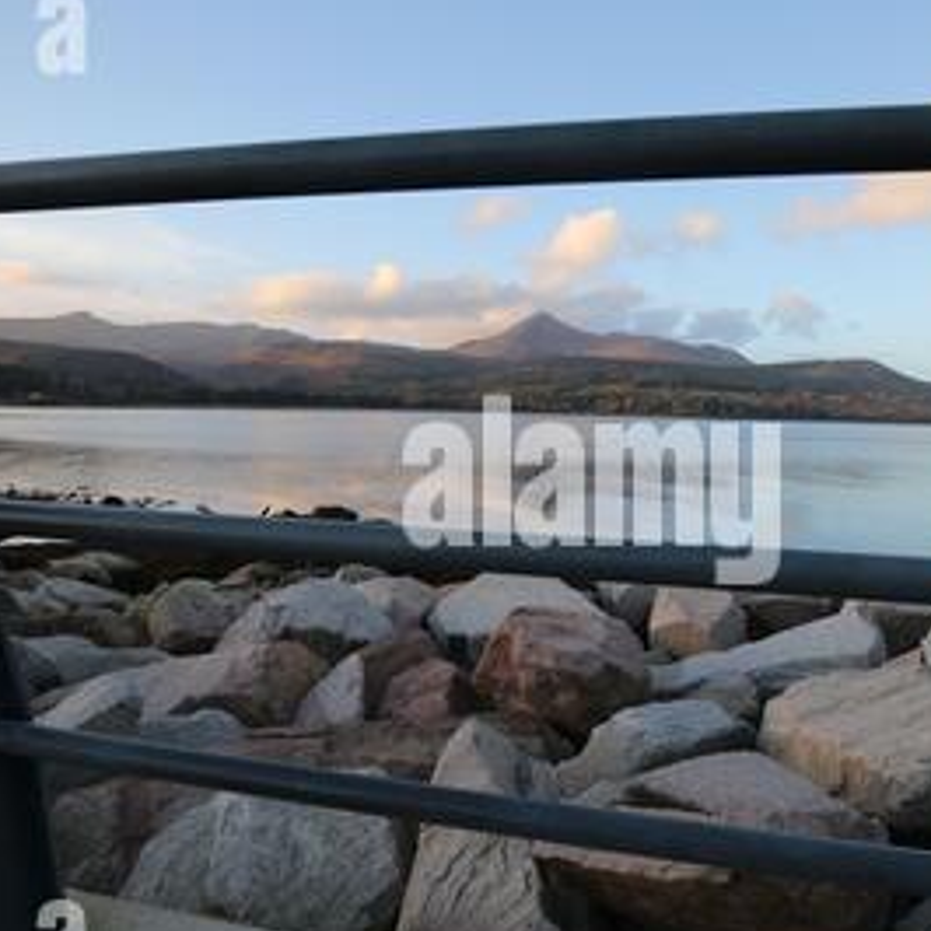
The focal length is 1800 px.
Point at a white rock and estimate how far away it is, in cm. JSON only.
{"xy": [278, 869], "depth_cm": 468.7}
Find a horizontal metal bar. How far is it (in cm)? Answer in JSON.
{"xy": [684, 565], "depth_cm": 263.7}
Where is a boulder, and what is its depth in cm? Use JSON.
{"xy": [736, 897], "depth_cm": 453.3}
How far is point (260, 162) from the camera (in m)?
2.668
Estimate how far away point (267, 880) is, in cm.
467.5
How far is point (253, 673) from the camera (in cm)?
690.7
